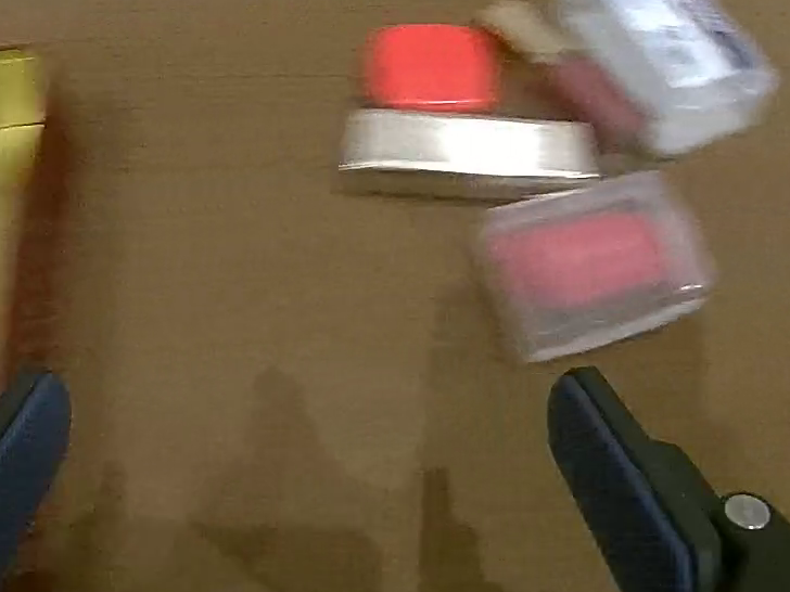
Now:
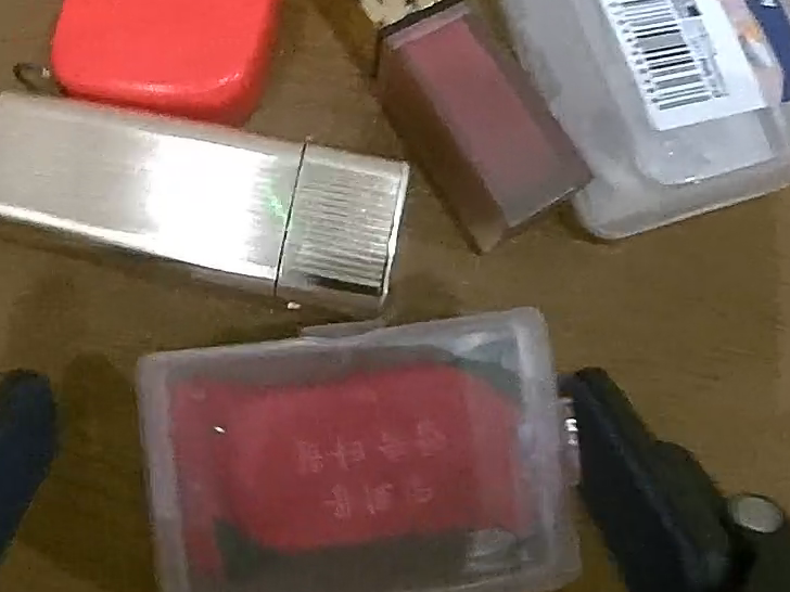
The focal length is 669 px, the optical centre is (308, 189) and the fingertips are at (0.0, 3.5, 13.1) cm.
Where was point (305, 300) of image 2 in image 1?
[550, 182]
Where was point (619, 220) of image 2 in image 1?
[667, 145]
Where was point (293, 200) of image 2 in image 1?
[535, 141]
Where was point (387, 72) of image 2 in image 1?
[552, 84]
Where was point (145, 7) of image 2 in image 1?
[419, 64]
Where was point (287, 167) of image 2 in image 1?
[525, 127]
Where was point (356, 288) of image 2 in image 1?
[572, 176]
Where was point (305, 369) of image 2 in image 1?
[561, 212]
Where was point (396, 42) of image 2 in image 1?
[554, 71]
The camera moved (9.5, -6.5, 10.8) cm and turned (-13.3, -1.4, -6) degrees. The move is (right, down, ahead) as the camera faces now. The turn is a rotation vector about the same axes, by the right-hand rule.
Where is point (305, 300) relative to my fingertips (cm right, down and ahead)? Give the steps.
Same point in image 1: (550, 182)
Lens distortion: small
Without the rotation = (550, 182) rotated by (13.3, 1.4, 6) degrees = (583, 51)
Shift in x = 583 - 305 = 278 px
Pixels from centre = 583 - 308 = 275 px
Depth = (focal length * move right - pixels from centre * move ahead) / shift = (669 * 9.5 - 275 * 10.8) / 278 = (6355.5 - 2970) / 278 = 3385.5 / 278 = 12.2 cm
Right of the camera = (x - centre x) * depth / focal length = (305 - 308) * 12.2 / 669 = -0.1 cm
Down from the camera = (y - centre y) * depth / focal length = (300 - 189) * 12.2 / 669 = 2.0 cm
Offset = (right, down, depth) - fingertips = (-0.1, 2.0, 12.2) - (0.0, 3.5, 13.1) = (-0.1, -1.5, -0.9) cm
Between the fingers? maybe
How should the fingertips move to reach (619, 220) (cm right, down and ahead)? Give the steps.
Same point in image 1: (667, 145)
Lens distortion: significant, but it mostly cancels in the depth
Without the rotation = (667, 145) rotated by (13.3, 1.4, 6) degrees = (713, 24)
Shift in y = 24 - 220 = -196 px
Pixels from centre = 24 - 189 = -165 px
Depth = (focal length * move down - pixels from centre * move ahead) / shift = (669 * (-6.5) - (-165) * 10.8) / (-196) = (-4348.5 - (-1782)) / (-196) = -2566.5 / (-196) = 13.1 cm
Right of the camera ~ 6.6 cm
Down from the camera ~ 0.7 cm
Offset = (right, down, depth) - fingertips = (6.6, 0.7, 13.1) - (0.0, 3.5, 13.1) = (6.6, -2.8, 0.0) cm
Between the fingers? no
